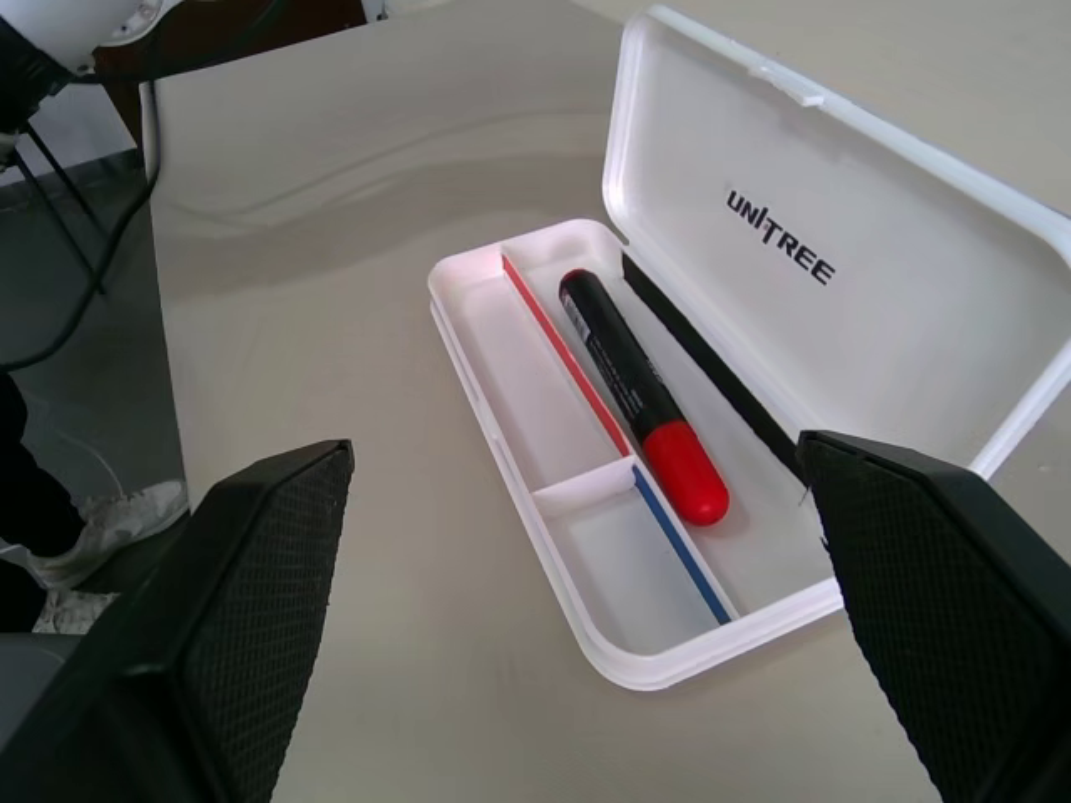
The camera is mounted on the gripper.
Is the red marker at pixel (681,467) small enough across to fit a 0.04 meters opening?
Yes.
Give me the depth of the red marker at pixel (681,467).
~0.212 meters.
